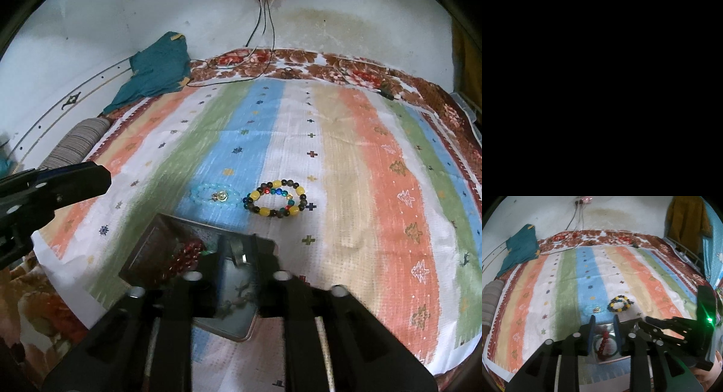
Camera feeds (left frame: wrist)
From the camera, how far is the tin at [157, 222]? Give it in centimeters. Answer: Estimated at 19.7 centimeters.
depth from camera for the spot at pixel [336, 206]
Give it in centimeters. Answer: Maybe 24.5 centimeters.
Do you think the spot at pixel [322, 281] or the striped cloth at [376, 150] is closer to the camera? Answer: The nearer one is the spot at pixel [322, 281].
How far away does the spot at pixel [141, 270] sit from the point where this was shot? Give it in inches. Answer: Somewhere near 7.0 inches.
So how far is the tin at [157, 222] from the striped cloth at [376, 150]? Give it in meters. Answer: About 0.417 meters, straight-line.
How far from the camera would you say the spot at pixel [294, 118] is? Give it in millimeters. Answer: Depth: 404 millimeters.
